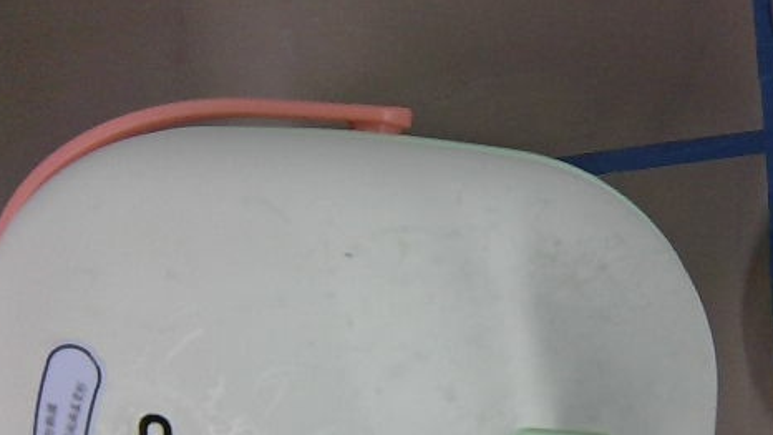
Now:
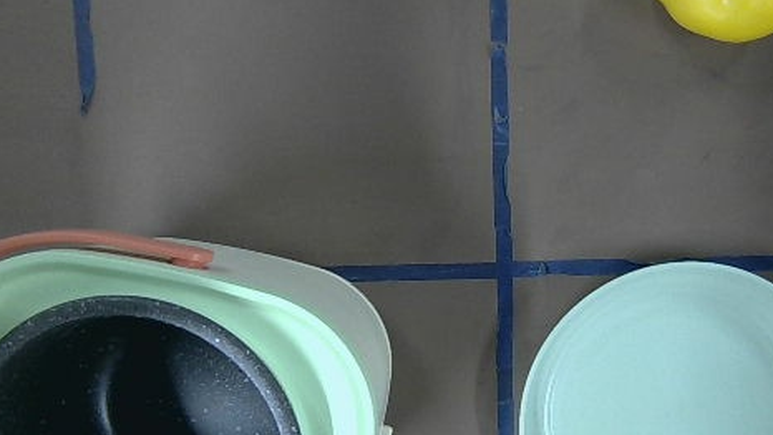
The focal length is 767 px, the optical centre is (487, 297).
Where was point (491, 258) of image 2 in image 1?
[756, 124]
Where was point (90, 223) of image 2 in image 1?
hidden
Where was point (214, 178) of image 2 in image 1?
[364, 56]
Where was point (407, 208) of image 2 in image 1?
[631, 65]
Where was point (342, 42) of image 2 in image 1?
out of view
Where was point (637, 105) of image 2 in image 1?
out of view
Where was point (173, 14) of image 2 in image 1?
out of view
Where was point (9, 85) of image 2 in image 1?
out of view
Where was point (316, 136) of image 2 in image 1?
out of view
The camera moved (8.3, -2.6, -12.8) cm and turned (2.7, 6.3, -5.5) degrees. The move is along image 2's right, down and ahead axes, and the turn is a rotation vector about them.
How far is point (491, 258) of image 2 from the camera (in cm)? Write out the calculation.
Same point in image 1: (756, 124)
Lens distortion: small
Corrected for the turn = (756, 124) rotated by (-2.7, -6.3, 5.5) degrees = (676, 188)
Shift in x = 676 - 491 = 185 px
Pixels from centre = 676 - 487 = 189 px
Depth = (focal length * move right - pixels from centre * move ahead) / shift = (767 * 8.3 - 189 * (-12.8)) / 185 = (6366.1 - (-2419.2)) / 185 = 8785.3 / 185 = 47.5 cm
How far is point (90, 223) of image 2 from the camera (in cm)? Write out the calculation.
Same point in image 1: hidden, so can't triangulate
Depth by eye ~ 46.6 cm
